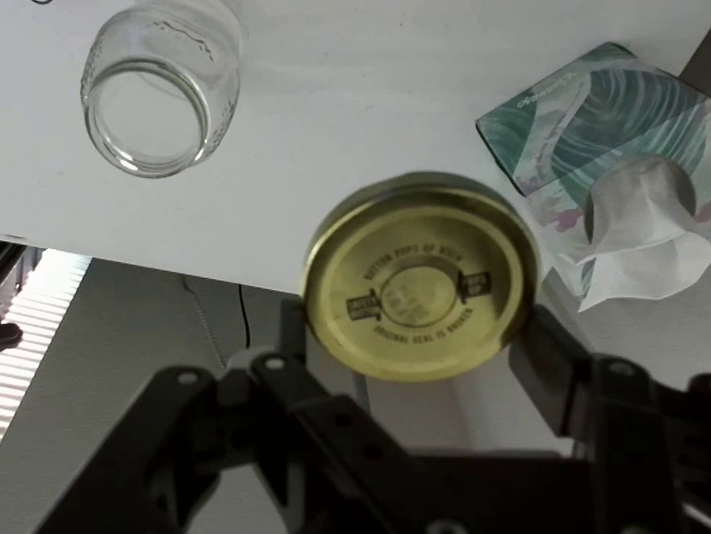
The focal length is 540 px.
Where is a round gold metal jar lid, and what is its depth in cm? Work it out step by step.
Position in the image: (420, 282)
Edges: (305, 277), (535, 277)
Size in the image = 535 - 305 = 230 px
Real size ≈ 6.3 cm
Depth = focal length * real size / size in the image = 540 * 6.3 / 230 = 14.8 cm
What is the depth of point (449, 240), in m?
0.146
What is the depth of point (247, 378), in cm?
11.8
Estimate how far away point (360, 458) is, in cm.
8.5
